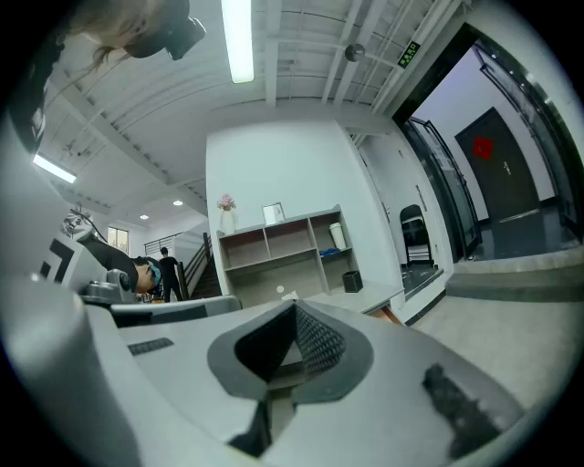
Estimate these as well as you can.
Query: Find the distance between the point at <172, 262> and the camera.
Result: approx. 2.73m
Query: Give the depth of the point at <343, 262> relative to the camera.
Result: approx. 1.02m
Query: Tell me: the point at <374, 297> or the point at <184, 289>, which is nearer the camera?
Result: the point at <374, 297>
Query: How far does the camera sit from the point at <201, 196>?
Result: approx. 2.79m
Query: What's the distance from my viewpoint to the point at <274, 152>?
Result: approx. 1.13m
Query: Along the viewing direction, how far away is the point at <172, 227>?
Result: approx. 3.18m
